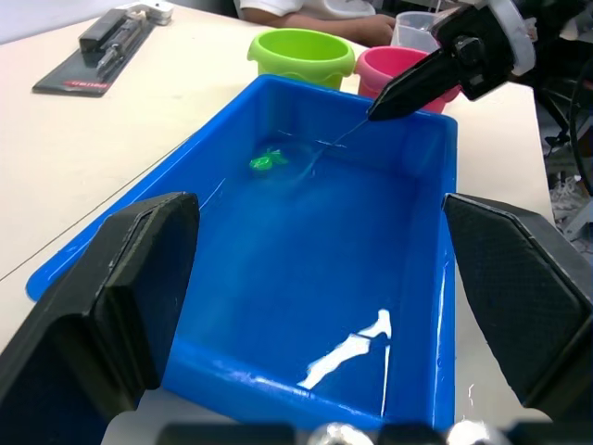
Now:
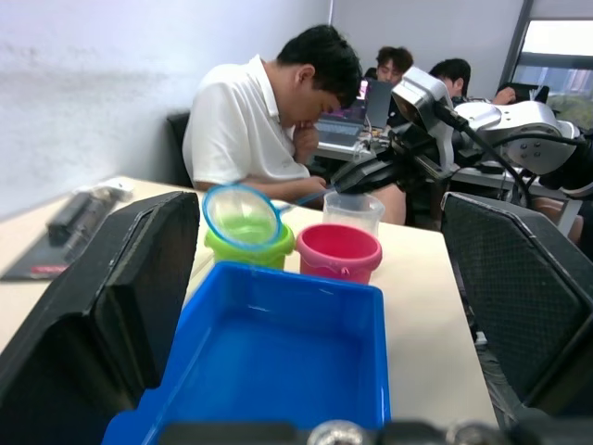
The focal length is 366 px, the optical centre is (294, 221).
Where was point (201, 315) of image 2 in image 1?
[238, 130]
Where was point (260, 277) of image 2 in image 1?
[310, 96]
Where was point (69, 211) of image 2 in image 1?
[103, 27]
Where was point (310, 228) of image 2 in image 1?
[376, 50]
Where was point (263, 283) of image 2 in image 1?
[313, 104]
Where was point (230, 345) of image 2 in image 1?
[270, 171]
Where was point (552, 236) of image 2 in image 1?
on the gripper
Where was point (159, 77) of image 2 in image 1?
out of view
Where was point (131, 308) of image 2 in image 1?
on the gripper
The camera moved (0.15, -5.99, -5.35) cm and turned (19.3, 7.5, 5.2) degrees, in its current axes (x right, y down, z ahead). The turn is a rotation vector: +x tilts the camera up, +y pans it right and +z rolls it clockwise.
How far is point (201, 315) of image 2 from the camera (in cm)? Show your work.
Same point in image 1: (238, 130)
Lens distortion: small
With the camera's turn undone = (238, 130) rotated by (-19.3, -7.5, -5.2) degrees = (187, 262)
Parallax in y = 262 - 315 = -53 px
Pixels from centre = 262 - 221 = 41 px
Depth = (focal length * move down - pixels from centre * move ahead) / parallax = (366 * (-5.99) - 41 * (-5.35)) / (-53) = (-2192.34 - (-219.35)) / (-53) = -1972.99 / (-53) = 37.2 cm
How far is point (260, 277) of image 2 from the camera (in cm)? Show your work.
Same point in image 1: (310, 96)
Lens distortion: small
With the camera's turn undone = (310, 96) rotated by (-19.3, -7.5, -5.2) degrees = (257, 225)
Parallax in y = 225 - 277 = -52 px
Pixels from centre = 225 - 221 = 4 px
Depth = (focal length * move down - pixels from centre * move ahead) / parallax = (366 * (-5.99) - 4 * (-5.35)) / (-52) = (-2192.34 - (-21.4)) / (-52) = -2170.94 / (-52) = 41.7 cm
